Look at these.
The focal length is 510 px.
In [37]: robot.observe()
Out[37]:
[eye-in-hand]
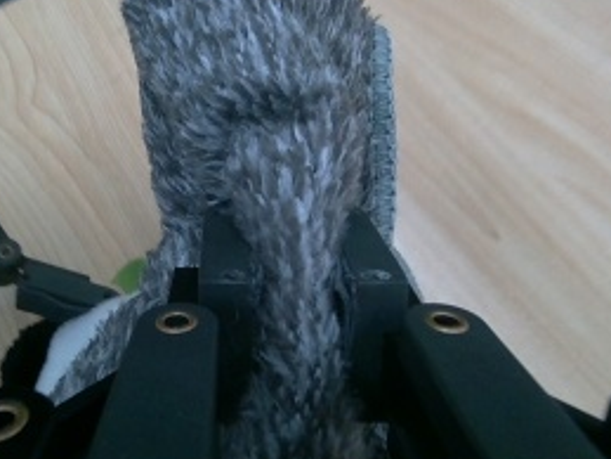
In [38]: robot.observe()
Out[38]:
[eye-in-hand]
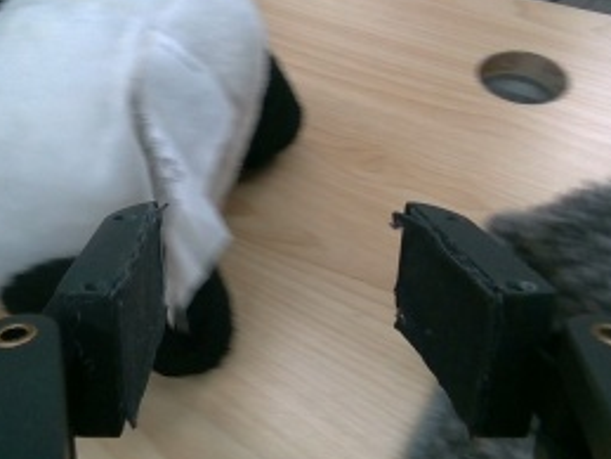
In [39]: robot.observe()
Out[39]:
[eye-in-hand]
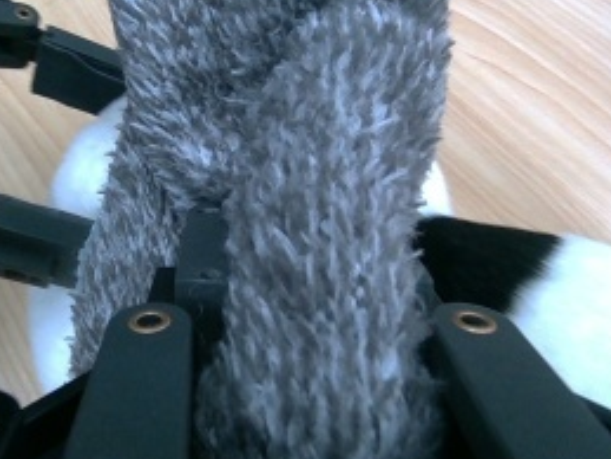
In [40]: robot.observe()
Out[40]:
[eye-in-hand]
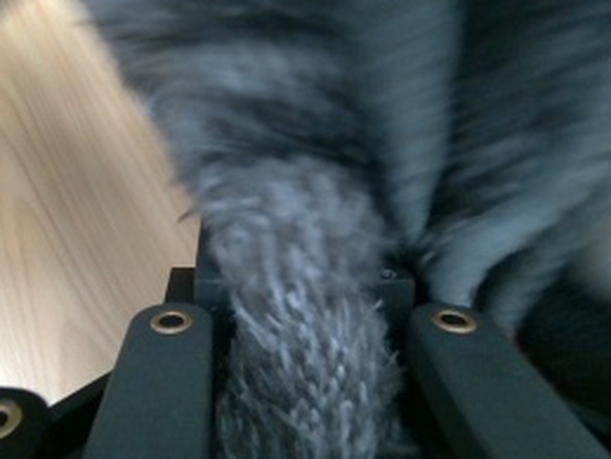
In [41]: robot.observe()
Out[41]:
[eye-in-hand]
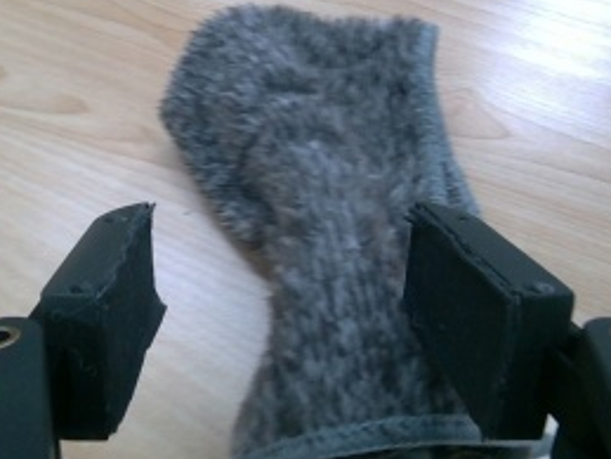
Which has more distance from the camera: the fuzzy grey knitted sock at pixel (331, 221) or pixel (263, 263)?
pixel (263, 263)
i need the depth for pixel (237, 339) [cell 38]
Its depth is about 8.6in.
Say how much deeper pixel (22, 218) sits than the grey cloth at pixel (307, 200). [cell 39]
1.5in, approximately.
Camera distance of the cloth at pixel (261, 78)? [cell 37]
The camera is 3.4in from the cloth at pixel (261, 78).
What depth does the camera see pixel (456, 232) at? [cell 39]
The depth is 4.8in.
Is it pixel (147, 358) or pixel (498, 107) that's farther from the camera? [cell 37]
Pixel (498, 107) is the farther one.
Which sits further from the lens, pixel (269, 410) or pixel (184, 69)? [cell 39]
Pixel (184, 69), I'd say.
